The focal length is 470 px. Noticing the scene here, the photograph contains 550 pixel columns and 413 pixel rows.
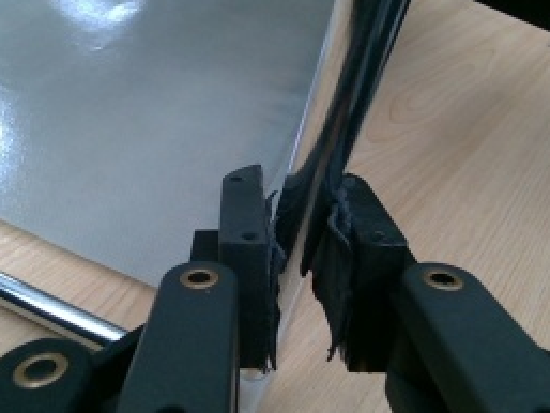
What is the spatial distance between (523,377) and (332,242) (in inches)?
1.55

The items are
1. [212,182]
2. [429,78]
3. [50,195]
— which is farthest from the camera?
[429,78]

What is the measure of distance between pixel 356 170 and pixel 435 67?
0.503 ft

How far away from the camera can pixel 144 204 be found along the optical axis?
196mm

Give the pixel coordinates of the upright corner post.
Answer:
[358,63]

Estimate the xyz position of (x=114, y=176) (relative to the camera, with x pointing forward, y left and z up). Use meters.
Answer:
(0.203, 0.072, 0.013)

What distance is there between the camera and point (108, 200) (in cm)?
19.3

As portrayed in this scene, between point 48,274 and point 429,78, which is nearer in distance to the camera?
point 48,274

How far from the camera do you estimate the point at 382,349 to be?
85mm

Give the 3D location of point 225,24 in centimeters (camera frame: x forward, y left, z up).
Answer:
(33.2, 3.6, 13.1)

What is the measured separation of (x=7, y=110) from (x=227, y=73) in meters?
0.13

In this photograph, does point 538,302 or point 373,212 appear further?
point 538,302

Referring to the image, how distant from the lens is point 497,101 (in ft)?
1.07

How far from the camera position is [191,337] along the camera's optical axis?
6.1 centimetres

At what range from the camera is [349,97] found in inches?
3.00

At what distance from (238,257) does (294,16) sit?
1.085 ft

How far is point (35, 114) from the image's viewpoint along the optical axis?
22.1 centimetres

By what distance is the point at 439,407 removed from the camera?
0.07 m
